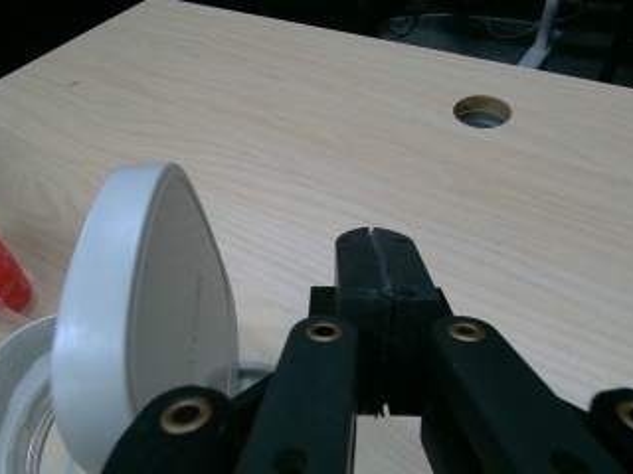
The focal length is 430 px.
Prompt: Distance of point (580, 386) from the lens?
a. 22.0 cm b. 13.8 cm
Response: a

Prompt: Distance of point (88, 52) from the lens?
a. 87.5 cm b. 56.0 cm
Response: b

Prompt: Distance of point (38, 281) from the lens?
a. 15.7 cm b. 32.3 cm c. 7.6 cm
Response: b

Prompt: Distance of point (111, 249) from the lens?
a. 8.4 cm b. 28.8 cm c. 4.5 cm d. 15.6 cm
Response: a

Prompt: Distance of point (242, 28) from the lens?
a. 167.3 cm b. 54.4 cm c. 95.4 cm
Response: b

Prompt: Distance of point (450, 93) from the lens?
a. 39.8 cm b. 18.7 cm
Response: a

